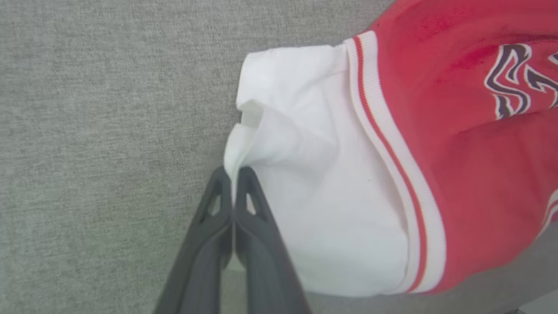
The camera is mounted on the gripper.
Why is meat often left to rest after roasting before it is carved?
Resting helps the meat keep more of its juices when it is cut.
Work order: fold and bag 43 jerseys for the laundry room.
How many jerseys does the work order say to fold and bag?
43 jerseys
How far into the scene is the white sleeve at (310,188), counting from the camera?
Around 138 millimetres.
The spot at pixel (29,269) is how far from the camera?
Around 116 millimetres.
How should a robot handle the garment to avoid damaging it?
It should pinch the fabric gently and lift it slowly, without yanking or stretching it.
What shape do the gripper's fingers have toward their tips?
They are long and taper to narrow tips.
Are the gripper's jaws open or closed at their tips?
Nearly or fully closed
